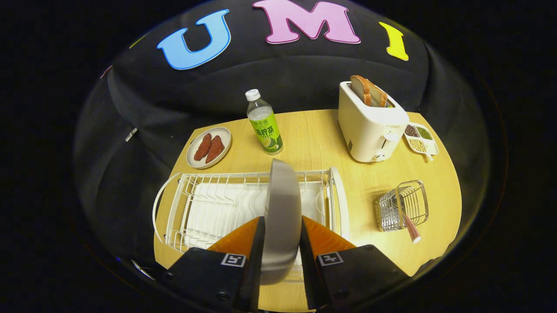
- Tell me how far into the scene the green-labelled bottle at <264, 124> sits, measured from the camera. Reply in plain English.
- Along the camera's viewing axis, the green-labelled bottle at <264, 124> is 30.3 centimetres out.
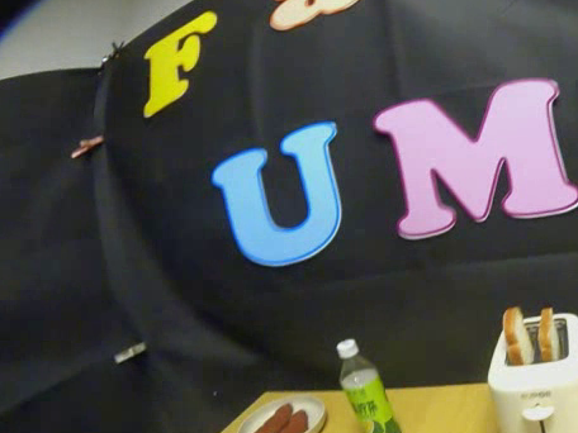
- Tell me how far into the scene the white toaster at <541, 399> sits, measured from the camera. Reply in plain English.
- Along the camera's viewing axis, the white toaster at <541, 399> is 33.5 centimetres out.
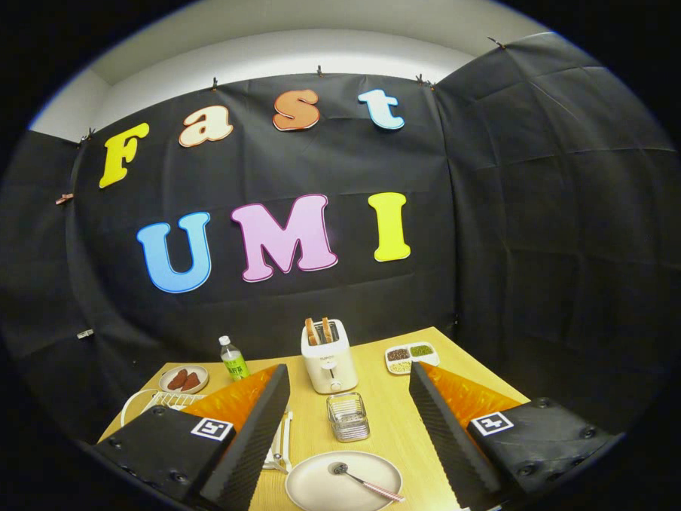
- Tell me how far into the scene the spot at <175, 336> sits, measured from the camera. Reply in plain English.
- Along the camera's viewing axis, the spot at <175, 336> is 76.2 centimetres out.
